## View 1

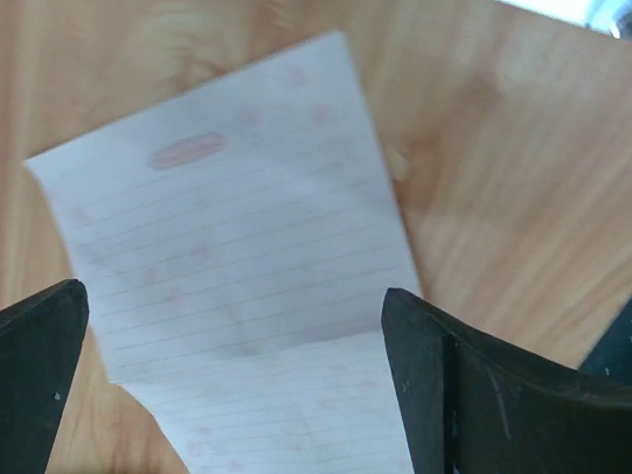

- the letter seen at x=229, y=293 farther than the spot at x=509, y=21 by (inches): 2.0
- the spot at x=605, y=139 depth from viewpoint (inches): 6.6
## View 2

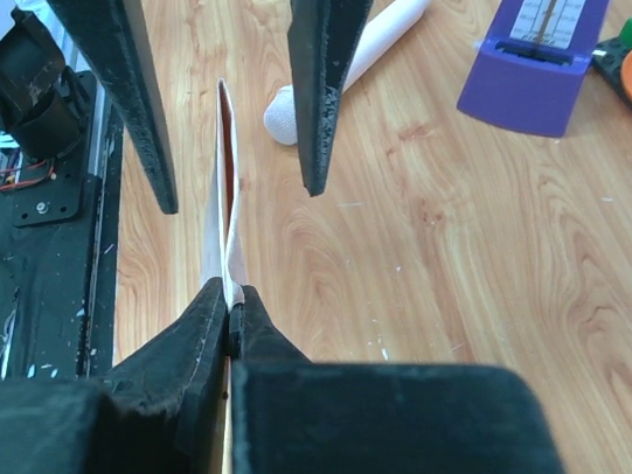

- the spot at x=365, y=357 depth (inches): 14.9
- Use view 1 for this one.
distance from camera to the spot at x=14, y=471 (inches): 3.9
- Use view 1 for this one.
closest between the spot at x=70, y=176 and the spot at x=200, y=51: spot at x=200, y=51
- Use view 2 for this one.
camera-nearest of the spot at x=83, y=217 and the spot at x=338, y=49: spot at x=338, y=49
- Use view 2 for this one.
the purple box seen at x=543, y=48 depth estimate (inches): 16.4
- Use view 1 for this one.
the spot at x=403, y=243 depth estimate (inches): 7.4
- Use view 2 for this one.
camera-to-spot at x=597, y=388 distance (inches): 14.1
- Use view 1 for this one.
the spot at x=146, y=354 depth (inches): 8.9
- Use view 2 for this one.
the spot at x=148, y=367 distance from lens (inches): 3.2
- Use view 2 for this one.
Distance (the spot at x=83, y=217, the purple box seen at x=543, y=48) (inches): 16.6
